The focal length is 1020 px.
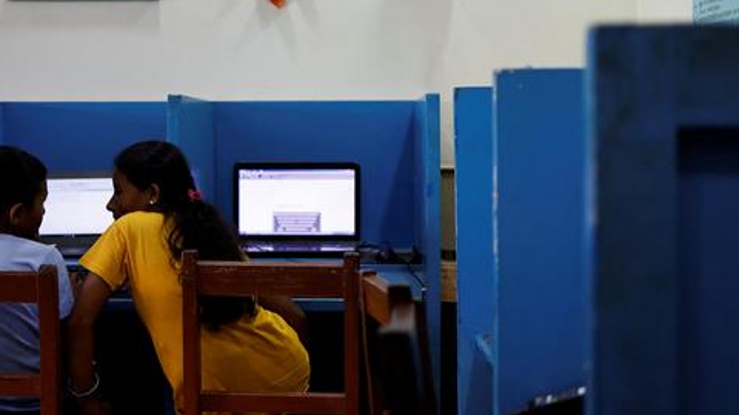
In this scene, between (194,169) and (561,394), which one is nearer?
(561,394)

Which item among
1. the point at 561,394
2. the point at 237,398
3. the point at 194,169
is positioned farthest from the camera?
the point at 194,169

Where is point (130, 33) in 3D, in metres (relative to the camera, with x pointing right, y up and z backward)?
(-0.86, 0.63, -3.64)

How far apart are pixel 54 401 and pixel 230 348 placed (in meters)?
0.41

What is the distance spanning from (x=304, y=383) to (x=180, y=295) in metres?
0.33

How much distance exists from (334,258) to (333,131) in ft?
1.50

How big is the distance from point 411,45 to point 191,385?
80.7 inches

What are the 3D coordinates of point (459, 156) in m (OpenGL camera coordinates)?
(0.19, 0.11, -2.12)

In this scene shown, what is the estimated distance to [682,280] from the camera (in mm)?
855

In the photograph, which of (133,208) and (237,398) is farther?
(133,208)

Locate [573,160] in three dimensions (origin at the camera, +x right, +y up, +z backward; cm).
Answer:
(29, 7, -150)

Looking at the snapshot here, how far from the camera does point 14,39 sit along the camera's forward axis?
3632 millimetres

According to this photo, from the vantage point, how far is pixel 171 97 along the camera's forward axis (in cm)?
276

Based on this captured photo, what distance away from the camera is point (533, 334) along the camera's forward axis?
4.98ft

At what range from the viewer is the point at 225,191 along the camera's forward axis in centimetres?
335

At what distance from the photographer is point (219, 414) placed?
207 cm

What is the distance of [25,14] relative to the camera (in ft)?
11.9

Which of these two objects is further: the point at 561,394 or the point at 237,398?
the point at 237,398

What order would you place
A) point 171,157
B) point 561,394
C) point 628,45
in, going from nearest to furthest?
point 628,45
point 561,394
point 171,157

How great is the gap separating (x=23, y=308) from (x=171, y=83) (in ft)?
5.46

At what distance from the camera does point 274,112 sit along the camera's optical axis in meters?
3.35

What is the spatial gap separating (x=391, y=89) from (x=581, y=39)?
2.29 feet

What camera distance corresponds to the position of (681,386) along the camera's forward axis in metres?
0.87
